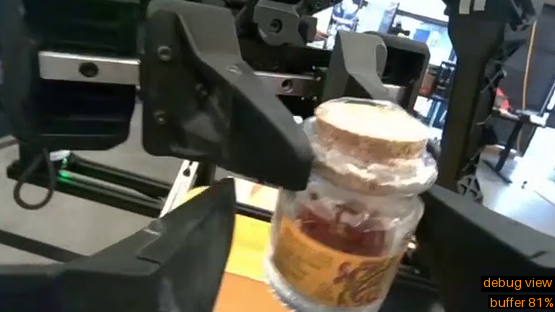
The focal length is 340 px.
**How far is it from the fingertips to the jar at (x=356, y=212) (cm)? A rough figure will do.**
roughly 3cm

